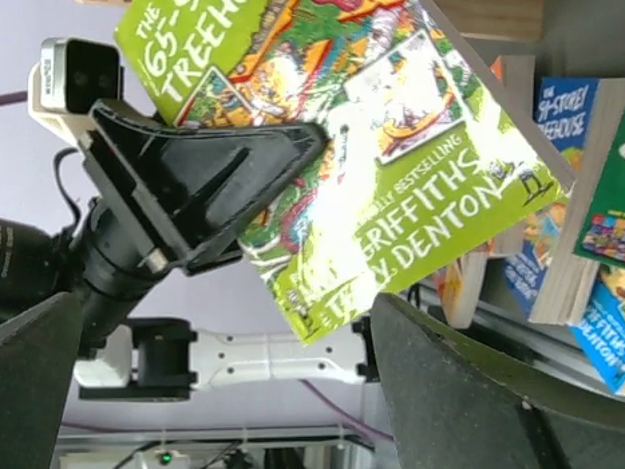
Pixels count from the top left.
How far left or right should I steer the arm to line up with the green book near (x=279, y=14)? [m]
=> right by 0.022 m
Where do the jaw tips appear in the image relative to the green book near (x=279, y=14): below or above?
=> below
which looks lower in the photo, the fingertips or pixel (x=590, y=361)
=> pixel (x=590, y=361)
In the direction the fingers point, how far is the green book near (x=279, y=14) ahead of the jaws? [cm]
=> 14.1 cm
